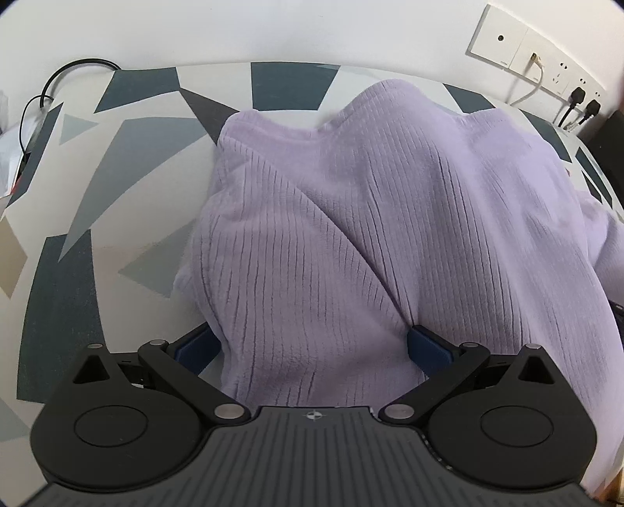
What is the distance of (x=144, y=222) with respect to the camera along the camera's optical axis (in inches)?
6.85

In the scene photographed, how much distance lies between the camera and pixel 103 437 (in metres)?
0.042

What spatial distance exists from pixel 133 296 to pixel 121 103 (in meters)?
0.228

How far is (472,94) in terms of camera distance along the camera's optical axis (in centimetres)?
34.2

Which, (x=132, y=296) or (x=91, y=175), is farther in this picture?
(x=91, y=175)

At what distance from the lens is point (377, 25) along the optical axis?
0.869ft

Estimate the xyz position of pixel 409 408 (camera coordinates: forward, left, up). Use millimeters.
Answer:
(61, -23, -36)

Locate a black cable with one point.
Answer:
[50,80]

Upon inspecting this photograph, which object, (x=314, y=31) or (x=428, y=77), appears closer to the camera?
(x=314, y=31)

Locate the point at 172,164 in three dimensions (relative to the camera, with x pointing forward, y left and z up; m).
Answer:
(0.199, 0.109, 0.072)

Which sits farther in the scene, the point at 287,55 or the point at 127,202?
the point at 287,55

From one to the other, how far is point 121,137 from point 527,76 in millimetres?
568

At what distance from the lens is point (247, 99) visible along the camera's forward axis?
0.245 m

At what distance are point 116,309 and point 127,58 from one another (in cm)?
31.2

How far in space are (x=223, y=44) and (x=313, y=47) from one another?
0.360ft

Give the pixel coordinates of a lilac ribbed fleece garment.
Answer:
[371, 218]

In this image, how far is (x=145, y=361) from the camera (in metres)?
0.076

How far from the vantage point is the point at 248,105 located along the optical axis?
0.241 m

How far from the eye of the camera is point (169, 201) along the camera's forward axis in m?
0.183
